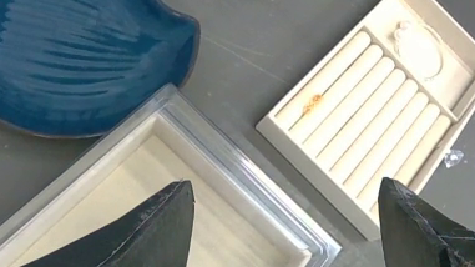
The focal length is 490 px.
[request] Closer to the gripper's fingertips: the blue leaf-shaped dish at (40, 20) or the tray at (258, 257)?
[reply] the tray
[request] In the image, should the pale wooden box at (350, 105) move up or down to reach the blue leaf-shaped dish at (40, 20)?
[reply] up
[request] Going by the photo, to move the pale wooden box at (350, 105) to where the blue leaf-shaped dish at (40, 20) is, would you go right or left?
[reply] left
[request] Would going 9 cm forward leave the gripper's fingertips short of the pale wooden box at (350, 105)? (yes/no)
[reply] yes
